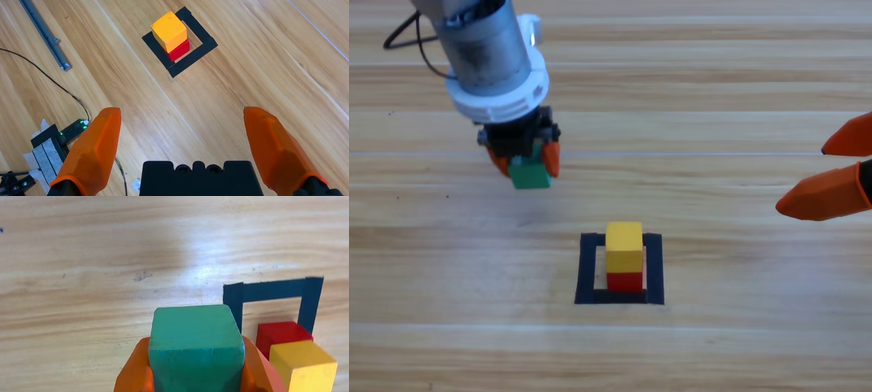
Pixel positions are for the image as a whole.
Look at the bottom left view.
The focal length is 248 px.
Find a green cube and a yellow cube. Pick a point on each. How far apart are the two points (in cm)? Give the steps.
Green cube: at (196, 351), depth ≈ 10.4 cm
Yellow cube: at (303, 370), depth ≈ 19.7 cm
Gap across the image ≈ 9.6 cm
Depth gap = 19.7 - 10.4 = 9.3 cm
Distance = √(gap across the image² + depth gap²) = √(9.6² + 9.3²) = 13.4 cm
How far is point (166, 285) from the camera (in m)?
0.236
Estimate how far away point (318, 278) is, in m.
0.245
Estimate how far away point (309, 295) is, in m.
0.253
